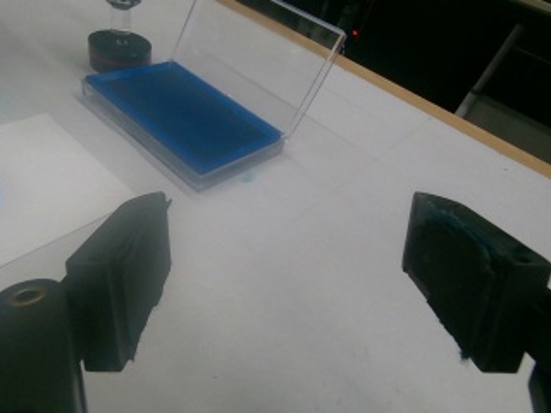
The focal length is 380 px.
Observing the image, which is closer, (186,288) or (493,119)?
(186,288)

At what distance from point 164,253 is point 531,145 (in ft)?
5.715

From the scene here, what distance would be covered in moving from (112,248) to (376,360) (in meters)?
0.153

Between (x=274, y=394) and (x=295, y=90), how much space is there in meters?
0.211

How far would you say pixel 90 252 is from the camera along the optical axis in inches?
2.67

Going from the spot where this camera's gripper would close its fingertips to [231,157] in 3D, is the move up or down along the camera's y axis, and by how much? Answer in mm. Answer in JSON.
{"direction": "up", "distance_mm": 39}

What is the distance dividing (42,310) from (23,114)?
9.57 inches

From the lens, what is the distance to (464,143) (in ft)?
1.299

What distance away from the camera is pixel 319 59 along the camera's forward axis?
0.271 metres

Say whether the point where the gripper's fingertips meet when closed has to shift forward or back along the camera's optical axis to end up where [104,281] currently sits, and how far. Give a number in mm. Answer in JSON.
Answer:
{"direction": "back", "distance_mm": 48}

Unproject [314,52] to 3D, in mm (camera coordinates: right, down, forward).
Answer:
(28, -112, 272)

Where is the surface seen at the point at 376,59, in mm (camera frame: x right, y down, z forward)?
(481, -707, 1818)

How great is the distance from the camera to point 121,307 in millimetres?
69

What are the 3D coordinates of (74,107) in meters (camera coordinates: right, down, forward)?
(-0.148, -0.073, 0.267)

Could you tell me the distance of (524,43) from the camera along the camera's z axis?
1364 mm

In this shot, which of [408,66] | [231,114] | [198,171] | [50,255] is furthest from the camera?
[408,66]

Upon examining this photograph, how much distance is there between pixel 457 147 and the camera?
1.264 ft

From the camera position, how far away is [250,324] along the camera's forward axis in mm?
178

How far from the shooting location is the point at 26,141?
0.227 m

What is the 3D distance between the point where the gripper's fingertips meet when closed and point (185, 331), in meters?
0.085

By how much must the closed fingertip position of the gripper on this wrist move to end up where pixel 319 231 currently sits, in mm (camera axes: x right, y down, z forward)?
(24, 9, 126)

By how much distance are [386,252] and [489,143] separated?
0.308 meters

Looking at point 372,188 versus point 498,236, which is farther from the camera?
point 372,188

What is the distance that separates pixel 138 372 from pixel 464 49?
67.91 inches

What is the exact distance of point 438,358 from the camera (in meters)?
0.193

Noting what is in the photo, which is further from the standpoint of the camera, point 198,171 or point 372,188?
point 372,188

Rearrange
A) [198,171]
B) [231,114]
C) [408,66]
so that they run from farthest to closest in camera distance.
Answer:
1. [408,66]
2. [231,114]
3. [198,171]
